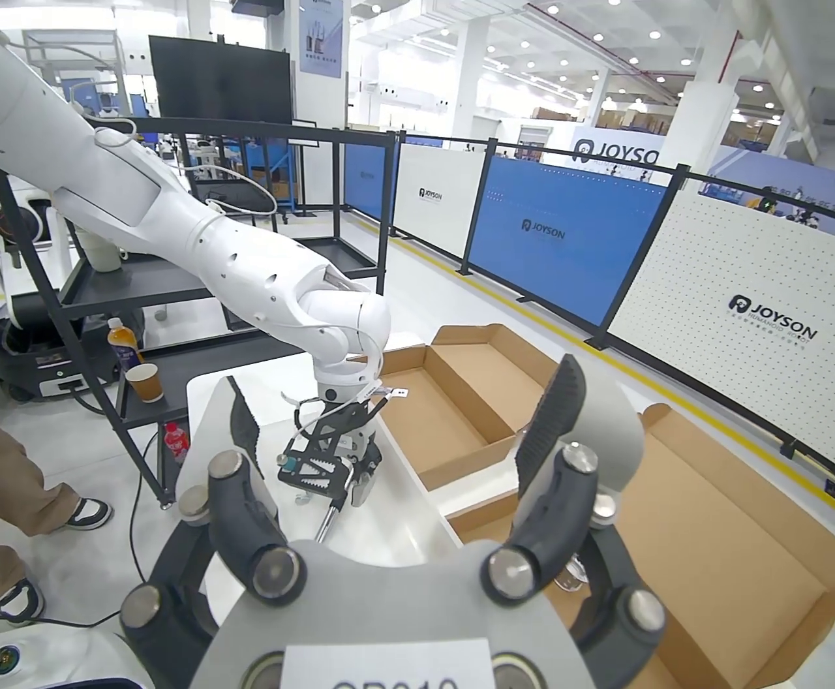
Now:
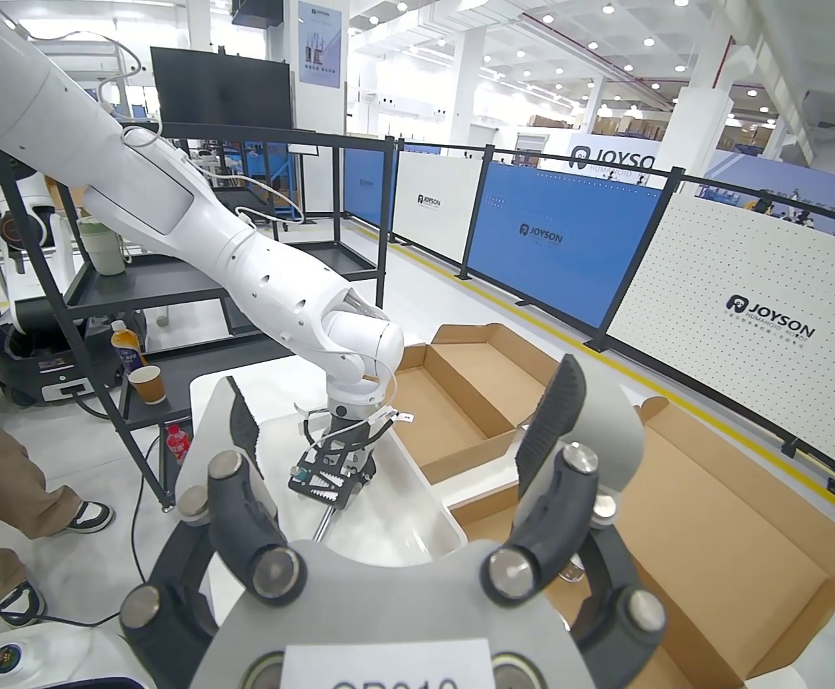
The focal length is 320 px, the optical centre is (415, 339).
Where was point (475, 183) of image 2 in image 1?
[478, 177]
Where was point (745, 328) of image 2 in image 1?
[747, 328]
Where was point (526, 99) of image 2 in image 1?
[530, 91]
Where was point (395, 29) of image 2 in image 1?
[398, 18]
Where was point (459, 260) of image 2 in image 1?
[460, 254]
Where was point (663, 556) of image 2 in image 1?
[662, 567]
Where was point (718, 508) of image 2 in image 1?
[718, 518]
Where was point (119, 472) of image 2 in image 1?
[117, 468]
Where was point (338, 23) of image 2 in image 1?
[339, 11]
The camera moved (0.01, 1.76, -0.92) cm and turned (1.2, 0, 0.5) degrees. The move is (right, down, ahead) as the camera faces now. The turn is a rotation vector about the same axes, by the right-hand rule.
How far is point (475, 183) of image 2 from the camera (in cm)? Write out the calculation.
Same point in image 1: (478, 177)
Lens distortion: small
With the camera's turn undone = (478, 177) rotated by (-1.2, 0, -0.5) degrees = (476, 185)
Parallax in y = 185 - 183 = 2 px, too small to triangulate
Depth by eye: about 242.8 cm
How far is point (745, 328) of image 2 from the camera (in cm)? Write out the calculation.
Same point in image 1: (747, 328)
Lens distortion: too large to triangulate
Depth by eye: about 139.9 cm
